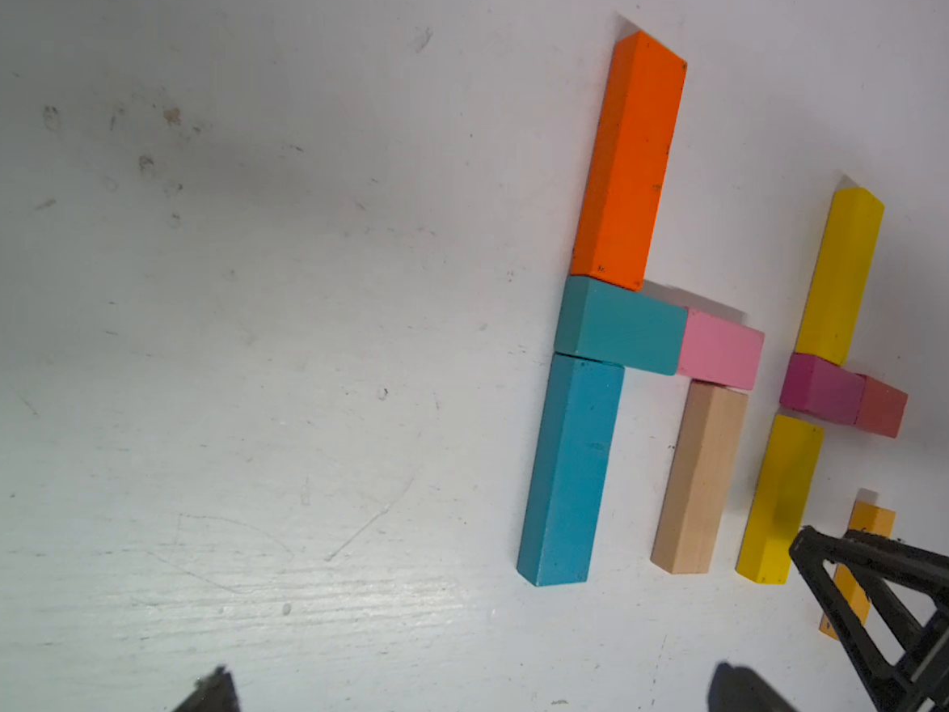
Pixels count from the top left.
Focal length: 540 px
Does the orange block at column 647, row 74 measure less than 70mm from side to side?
yes
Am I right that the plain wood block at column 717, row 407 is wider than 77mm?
no
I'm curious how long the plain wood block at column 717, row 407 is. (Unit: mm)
89mm
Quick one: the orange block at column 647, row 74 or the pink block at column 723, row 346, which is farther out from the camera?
the pink block
